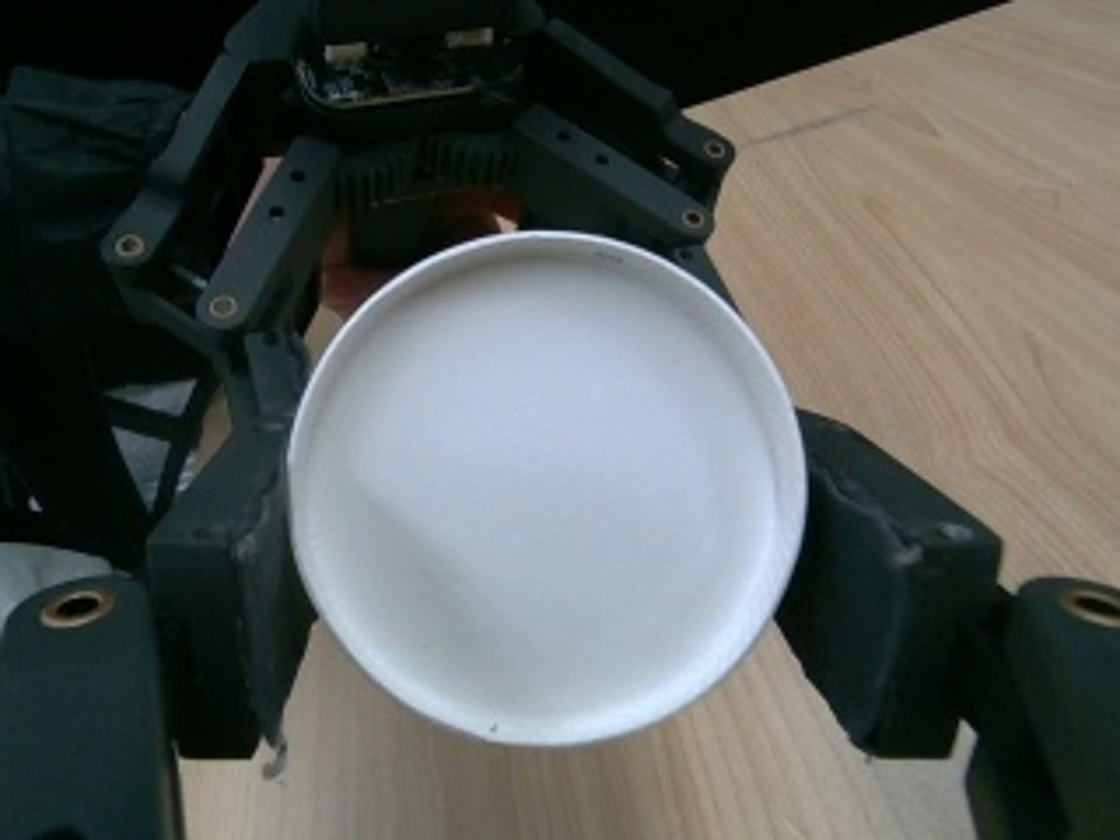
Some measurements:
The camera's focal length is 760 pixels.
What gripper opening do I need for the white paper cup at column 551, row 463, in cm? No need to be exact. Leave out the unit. 5
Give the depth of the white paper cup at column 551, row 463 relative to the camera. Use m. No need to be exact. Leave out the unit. 0.08
